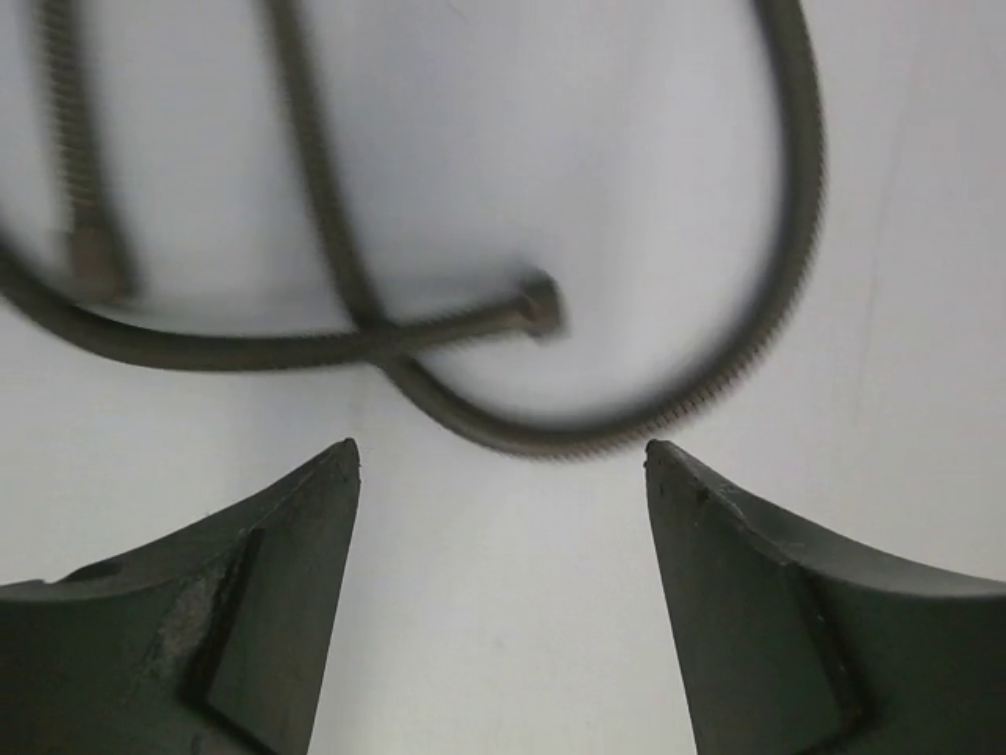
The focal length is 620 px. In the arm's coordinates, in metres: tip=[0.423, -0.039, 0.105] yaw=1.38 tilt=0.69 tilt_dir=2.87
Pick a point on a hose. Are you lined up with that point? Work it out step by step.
Hose: pixel (511, 436)
Where the gripper would land if lowered vertically: (488, 381)
Offset right in the picture ≈ 0.009 m
Offset up in the picture ≈ -0.021 m
Picture right, in the arm's axes = (cos(yaw), sin(yaw)) = (cos(1.38), sin(1.38)) = (0.190, 0.982)
Picture up, in the arm's axes = (-sin(yaw), cos(yaw)) = (-0.982, 0.190)
Move = offset right × picture right + offset up × picture up = 0.009 × (0.190, 0.982) + (-0.021) × (-0.982, 0.190) = (0.022, 0.005) m
Goal = tip + move = (0.423, -0.039) + (0.022, 0.005) = (0.445, -0.034) m
Length of the move = √(0.022² + 0.005²) = 0.023 m
Lined up (within 0.02 m)? 0.023 ≥ 0.02, so no
